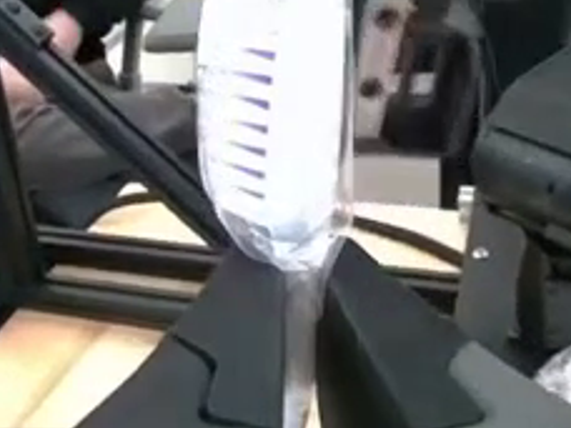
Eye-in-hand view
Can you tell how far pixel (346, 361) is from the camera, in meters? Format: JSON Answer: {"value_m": 0.079}
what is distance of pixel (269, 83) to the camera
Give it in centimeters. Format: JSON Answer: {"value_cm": 9.2}
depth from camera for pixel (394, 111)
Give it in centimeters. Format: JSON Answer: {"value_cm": 21.3}
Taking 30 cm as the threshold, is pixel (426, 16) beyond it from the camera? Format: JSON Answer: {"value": false}
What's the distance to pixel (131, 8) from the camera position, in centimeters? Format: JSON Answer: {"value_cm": 138.0}
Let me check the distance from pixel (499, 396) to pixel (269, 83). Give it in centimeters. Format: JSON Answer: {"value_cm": 4.3}
